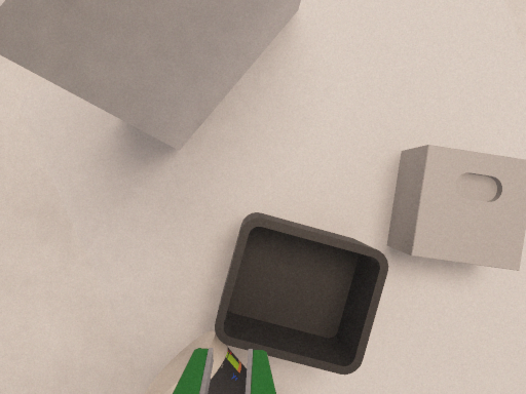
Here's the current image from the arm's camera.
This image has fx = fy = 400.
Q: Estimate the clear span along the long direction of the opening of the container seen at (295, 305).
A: About 0.096 m.
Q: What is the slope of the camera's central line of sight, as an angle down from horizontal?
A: About 87°.
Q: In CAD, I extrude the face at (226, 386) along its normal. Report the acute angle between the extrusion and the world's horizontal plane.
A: About 44°.
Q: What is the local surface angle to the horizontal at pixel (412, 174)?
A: About 90°.
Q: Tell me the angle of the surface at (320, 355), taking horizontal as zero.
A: About 89°.
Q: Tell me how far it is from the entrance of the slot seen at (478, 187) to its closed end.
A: About 0.006 m.
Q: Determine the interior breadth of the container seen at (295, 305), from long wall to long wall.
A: About 0.080 m.
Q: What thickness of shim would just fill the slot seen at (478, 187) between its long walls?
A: About 0.019 m.
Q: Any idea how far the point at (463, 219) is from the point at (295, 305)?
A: About 0.147 m.
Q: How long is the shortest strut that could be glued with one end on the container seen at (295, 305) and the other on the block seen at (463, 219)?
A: About 0.020 m.
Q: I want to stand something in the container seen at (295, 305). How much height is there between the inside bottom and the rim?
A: About 0.053 m.
